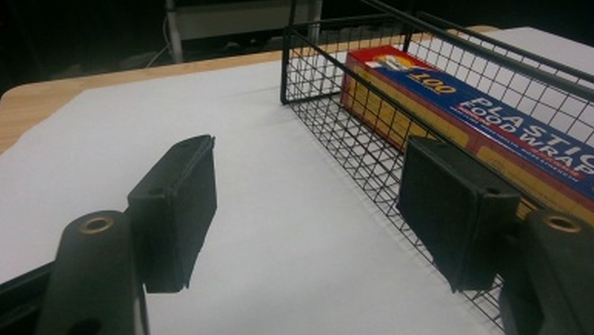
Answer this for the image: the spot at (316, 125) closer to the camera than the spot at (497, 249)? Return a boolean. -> False
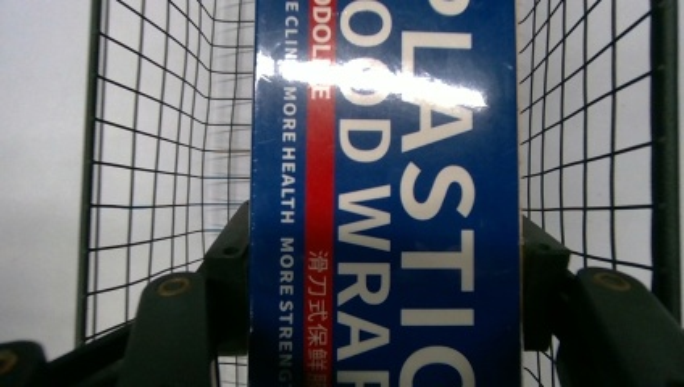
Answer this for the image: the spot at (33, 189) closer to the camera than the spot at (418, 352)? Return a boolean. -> False
